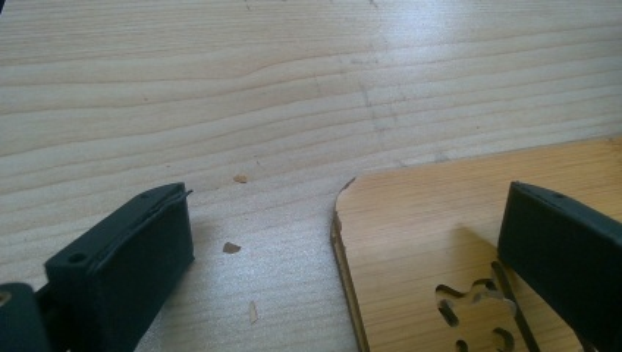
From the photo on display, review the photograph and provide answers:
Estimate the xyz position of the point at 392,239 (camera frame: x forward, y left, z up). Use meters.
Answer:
(0.096, -0.024, -0.019)

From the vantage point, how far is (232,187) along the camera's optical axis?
110 millimetres

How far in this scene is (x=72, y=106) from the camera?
0.119 meters

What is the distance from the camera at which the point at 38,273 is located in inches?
3.65

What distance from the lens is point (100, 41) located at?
135 millimetres

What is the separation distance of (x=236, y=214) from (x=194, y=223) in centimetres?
1.4

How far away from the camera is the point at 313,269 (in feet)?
0.326

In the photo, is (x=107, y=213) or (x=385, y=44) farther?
(x=385, y=44)

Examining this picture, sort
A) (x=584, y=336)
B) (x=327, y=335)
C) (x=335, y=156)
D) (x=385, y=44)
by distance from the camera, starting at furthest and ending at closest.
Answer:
(x=385, y=44), (x=335, y=156), (x=327, y=335), (x=584, y=336)

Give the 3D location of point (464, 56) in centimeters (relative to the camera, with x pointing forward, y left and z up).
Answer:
(15.1, -7.3, 5.7)

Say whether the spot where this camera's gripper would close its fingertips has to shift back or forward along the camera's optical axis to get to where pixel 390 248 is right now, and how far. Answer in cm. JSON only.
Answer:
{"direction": "back", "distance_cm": 1.9}

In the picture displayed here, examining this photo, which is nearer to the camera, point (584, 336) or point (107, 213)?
point (584, 336)

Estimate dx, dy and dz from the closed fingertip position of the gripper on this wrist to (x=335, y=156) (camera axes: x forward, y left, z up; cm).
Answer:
(0.5, 0.1, 1.5)

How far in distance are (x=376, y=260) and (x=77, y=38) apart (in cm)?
15.2

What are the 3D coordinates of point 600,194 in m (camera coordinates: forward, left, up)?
(0.110, -0.101, -0.006)

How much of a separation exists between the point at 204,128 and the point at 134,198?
2.02 inches

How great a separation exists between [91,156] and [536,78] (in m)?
0.190

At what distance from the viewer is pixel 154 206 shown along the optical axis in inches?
2.73

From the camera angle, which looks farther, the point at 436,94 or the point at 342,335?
the point at 436,94

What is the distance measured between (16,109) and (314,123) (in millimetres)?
110

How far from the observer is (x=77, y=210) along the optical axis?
0.334 ft

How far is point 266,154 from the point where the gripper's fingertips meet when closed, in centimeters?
3.0

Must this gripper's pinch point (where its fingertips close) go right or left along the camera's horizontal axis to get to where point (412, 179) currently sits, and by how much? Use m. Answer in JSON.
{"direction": "right", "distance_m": 0.025}

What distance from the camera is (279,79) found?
0.439 feet

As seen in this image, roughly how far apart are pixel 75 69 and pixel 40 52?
0.061ft

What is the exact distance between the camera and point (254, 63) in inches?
5.39

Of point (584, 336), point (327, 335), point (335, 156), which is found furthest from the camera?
point (335, 156)
